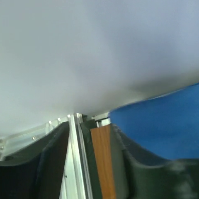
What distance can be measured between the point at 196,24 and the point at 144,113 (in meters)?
0.16

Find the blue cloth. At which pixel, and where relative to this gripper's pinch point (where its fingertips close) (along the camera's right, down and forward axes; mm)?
(178, 124), offset (125, 11, 89)

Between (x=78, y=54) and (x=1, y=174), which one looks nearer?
(x=1, y=174)

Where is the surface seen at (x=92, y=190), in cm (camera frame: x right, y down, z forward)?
(-1.3, 17.0, 30.0)

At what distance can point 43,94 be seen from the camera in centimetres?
20.6

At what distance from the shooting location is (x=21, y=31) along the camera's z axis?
0.10 metres

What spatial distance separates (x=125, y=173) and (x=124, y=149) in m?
0.02

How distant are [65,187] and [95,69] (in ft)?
0.86

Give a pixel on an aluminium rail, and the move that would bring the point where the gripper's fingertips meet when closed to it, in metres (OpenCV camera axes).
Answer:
(71,166), offset (-0.045, 0.107, 0.171)

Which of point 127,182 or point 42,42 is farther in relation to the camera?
point 42,42

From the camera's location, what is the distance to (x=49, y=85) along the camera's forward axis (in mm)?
182

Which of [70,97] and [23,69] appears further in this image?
[70,97]

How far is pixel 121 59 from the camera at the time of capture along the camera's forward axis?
15.6cm

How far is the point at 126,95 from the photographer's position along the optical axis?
26.2cm

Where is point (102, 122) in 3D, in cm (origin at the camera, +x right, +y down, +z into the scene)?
(0.6, 4.6, 32.1)

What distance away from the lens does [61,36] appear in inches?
4.41

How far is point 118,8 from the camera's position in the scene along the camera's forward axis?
0.10 metres

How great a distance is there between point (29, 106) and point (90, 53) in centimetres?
15.4

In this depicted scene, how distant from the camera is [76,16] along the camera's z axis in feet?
0.32
